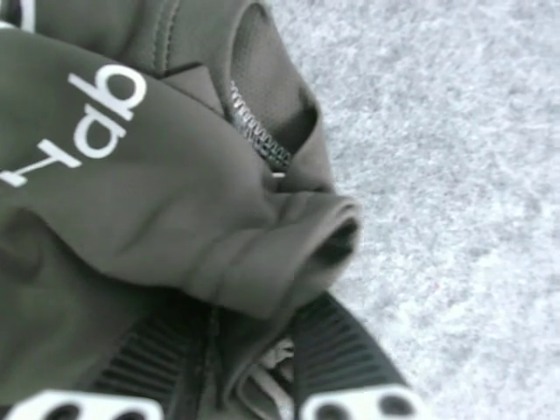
**Question:** Estimate the distance from the camera to the dark shirt seen at 158,201. Roughly is fine. Use a full sentence.
**Answer:** The photo places the dark shirt seen at 158,201 at a depth of 10 centimetres.

**Question:** I want the one farther from the camera, point 44,307 or point 179,374. Use a full sentence.
**Answer:** Of point 44,307 and point 179,374, the one farther from the camera is point 44,307.

**Question:** i need the depth for point 130,243
Roughly is fine. Use a full sentence.
**Answer:** Relative to the camera, point 130,243 sits at a depth of 10 centimetres.

**Question:** Does the camera see point 324,374 at a greater distance than point 214,306?
**Answer:** No

**Question:** From where this photo was taken, how far away is point 252,353? Roughly is fine. Use a full sentence.
**Answer:** From where the picture was taken, point 252,353 is about 11 centimetres away.

